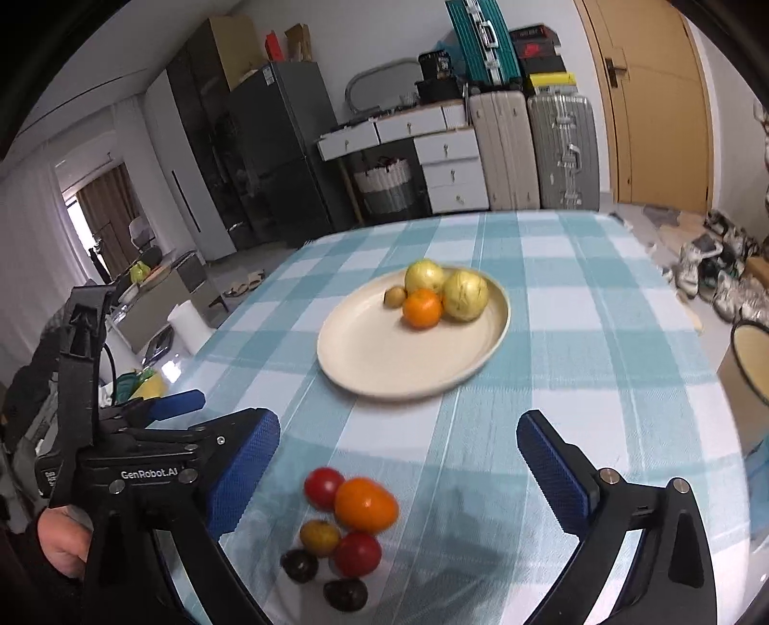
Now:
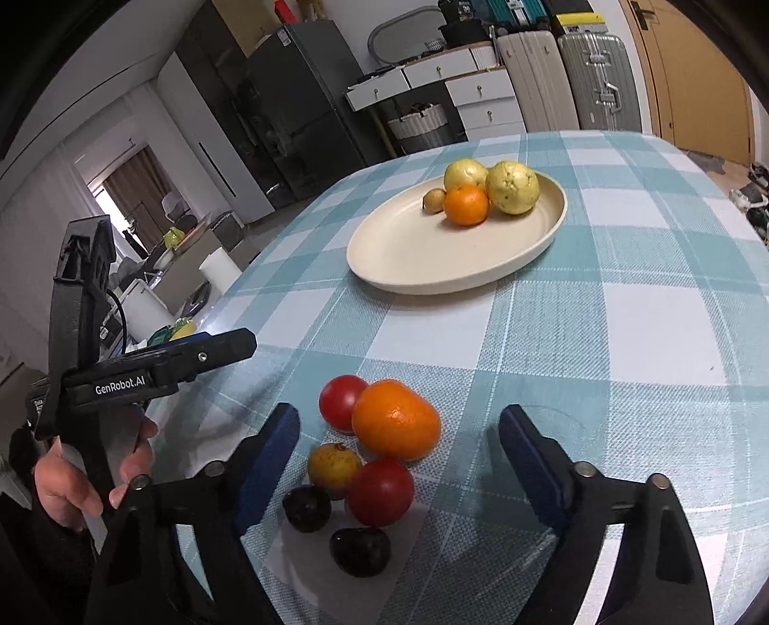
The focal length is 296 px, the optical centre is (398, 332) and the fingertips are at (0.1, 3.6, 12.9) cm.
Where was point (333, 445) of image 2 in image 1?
[320, 521]
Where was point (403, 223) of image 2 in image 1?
[365, 318]
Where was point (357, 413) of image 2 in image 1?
[339, 502]
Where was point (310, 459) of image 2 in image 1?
[302, 531]
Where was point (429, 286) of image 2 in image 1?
[388, 394]
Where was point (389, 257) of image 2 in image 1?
[353, 357]
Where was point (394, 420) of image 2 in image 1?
[367, 508]
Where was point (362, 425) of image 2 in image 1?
[343, 511]
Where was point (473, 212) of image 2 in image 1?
[428, 317]
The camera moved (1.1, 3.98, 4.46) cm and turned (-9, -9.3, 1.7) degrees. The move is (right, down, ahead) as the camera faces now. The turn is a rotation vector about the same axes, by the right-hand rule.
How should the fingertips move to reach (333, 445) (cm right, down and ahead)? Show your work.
Match in image 1: (320, 521)
Lens distortion: too large to triangulate
Depth by eye ≈ 13.0 cm
Right of the camera ≈ -3.1 cm
Down from the camera ≈ 5.3 cm
From the fingertips = (right, down, depth) − fingertips = (-3.1, 5.3, 13.0) − (0.1, 3.6, 12.9) = (-3.2, 1.7, 0.1) cm
Between the fingers? maybe
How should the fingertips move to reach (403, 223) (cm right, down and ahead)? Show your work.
Match in image 1: (365, 318)
Lens distortion: too large to triangulate
Depth by eye ≈ 28.4 cm
Right of the camera ≈ 0.5 cm
Down from the camera ≈ -11.0 cm
From the fingertips = (right, down, depth) − fingertips = (0.5, -11.0, 28.4) − (0.1, 3.6, 12.9) = (0.4, -14.6, 15.5) cm
Between the fingers? no
